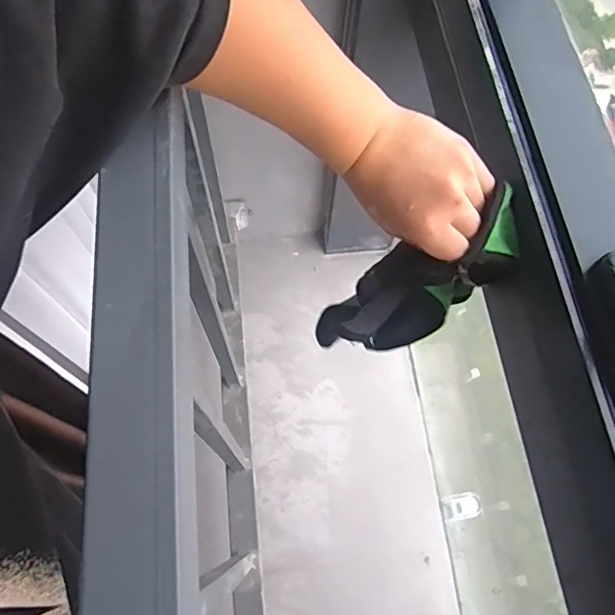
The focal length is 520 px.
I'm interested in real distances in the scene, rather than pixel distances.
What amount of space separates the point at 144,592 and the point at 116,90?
218mm

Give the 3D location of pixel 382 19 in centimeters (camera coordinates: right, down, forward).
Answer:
(8.0, -30.7, 55.0)

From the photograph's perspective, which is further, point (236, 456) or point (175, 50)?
point (236, 456)

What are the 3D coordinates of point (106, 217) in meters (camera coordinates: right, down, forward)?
(-0.104, -0.046, 0.268)

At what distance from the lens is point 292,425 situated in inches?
36.43

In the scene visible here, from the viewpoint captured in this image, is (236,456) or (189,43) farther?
(236,456)

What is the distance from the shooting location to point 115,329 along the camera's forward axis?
24.2cm

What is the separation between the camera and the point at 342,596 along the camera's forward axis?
0.83 metres

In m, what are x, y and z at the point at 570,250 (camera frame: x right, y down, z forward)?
(0.177, -0.038, 0.348)

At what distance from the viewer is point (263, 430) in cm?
91.9

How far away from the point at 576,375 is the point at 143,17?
351 millimetres

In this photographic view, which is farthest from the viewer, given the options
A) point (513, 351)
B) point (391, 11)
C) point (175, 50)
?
point (391, 11)

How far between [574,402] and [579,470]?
48mm

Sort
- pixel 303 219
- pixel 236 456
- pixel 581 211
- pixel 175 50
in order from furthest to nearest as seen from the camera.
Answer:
pixel 303 219, pixel 236 456, pixel 581 211, pixel 175 50

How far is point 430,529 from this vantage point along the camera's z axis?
33.62 inches

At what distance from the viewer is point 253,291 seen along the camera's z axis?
1.04 m

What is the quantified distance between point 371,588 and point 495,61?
0.78 metres

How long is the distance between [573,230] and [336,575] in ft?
2.32

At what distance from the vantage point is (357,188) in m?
0.36

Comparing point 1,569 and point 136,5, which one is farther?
point 1,569

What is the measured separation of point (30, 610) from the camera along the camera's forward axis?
0.916 feet

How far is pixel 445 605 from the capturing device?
82.1cm

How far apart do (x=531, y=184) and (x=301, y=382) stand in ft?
2.15
